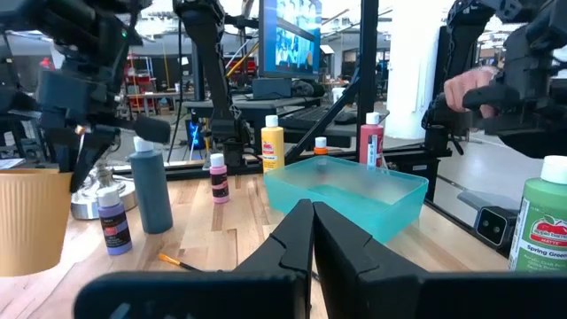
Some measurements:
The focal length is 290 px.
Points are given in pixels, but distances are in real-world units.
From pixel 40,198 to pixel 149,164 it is 0.173m.
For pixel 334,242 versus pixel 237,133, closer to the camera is pixel 334,242.
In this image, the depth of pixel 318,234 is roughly 0.089m.
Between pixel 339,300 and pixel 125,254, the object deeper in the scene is pixel 125,254.
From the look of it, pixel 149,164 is 0.459m from the camera.
